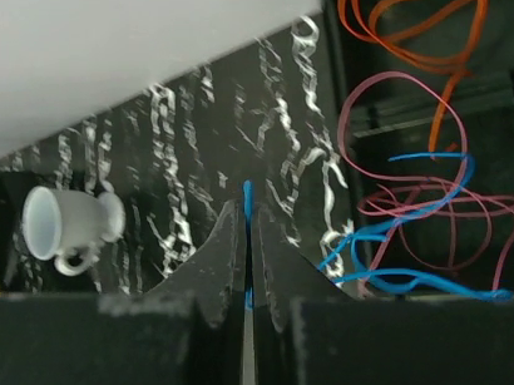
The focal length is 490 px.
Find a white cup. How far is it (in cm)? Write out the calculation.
Position in the image: (67, 223)
Edge pixels: (21, 229), (120, 236)
Span in pixels = sqrt((120 - 21)^2 + (236 - 229)^2) = 99 px
Physical span ≈ 11.9 cm
Depth = focal length * physical span / span in pixels = 490 * 11.9 / 99 = 58.9 cm
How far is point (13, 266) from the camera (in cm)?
82.7
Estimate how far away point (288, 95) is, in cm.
46.7
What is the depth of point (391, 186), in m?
0.375
